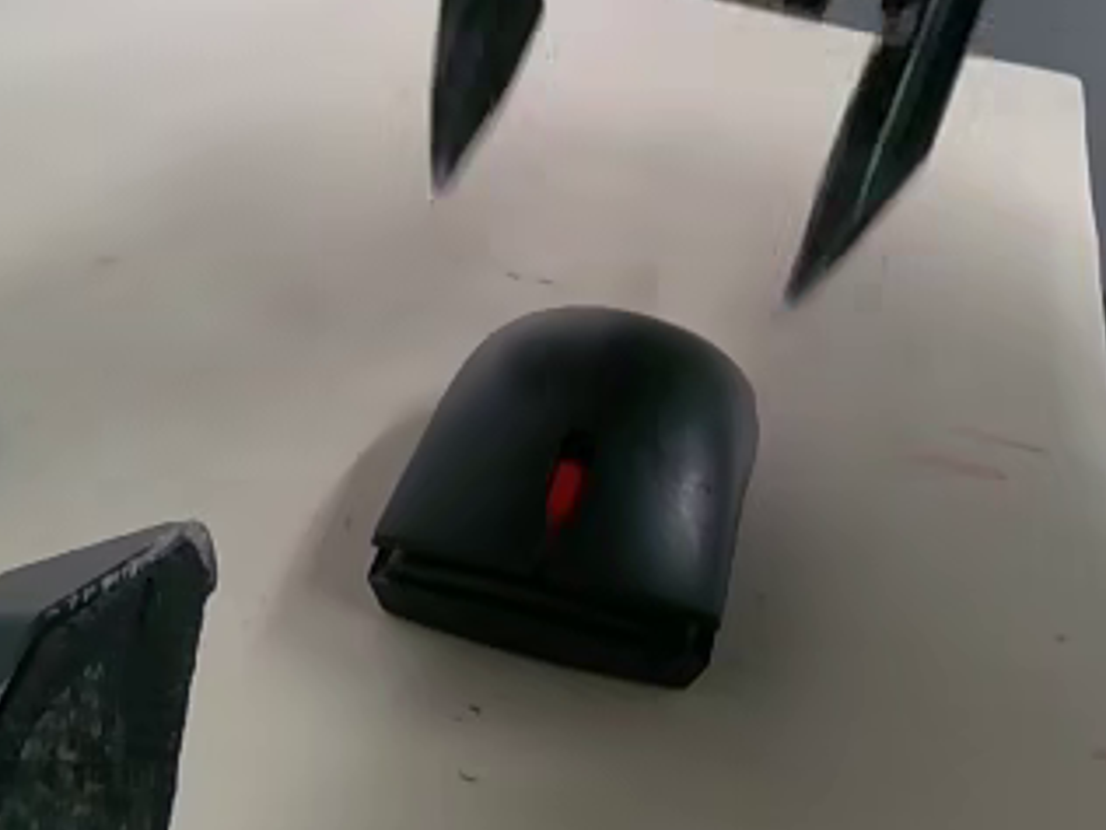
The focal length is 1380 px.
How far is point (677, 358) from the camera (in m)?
0.279
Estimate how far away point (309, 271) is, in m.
0.359
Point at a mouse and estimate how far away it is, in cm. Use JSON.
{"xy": [558, 527], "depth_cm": 23.1}
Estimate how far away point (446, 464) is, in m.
0.242
